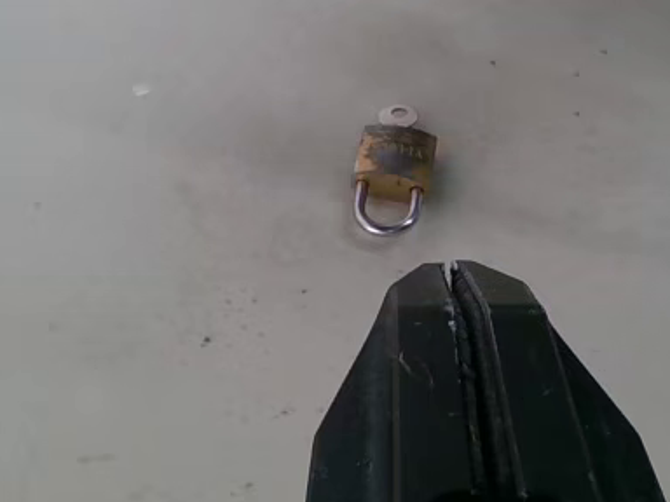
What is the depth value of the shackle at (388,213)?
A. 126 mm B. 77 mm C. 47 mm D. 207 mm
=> D
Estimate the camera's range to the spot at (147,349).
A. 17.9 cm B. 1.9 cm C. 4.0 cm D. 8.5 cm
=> A
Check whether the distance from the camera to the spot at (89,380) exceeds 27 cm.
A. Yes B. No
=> B
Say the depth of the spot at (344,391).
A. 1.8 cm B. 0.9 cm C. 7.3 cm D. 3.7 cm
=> C
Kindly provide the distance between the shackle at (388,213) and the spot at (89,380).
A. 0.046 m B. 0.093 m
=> B
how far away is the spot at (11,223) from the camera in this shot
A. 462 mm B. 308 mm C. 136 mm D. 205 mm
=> D
